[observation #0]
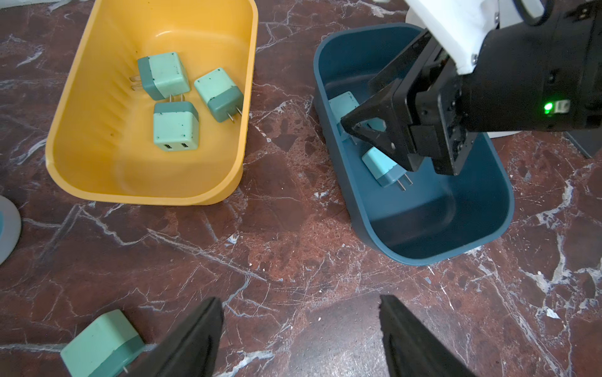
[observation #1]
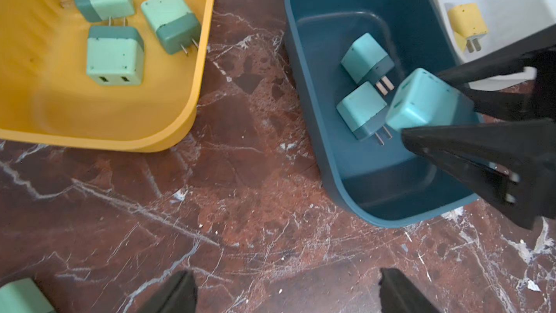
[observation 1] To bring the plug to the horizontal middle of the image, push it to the left.
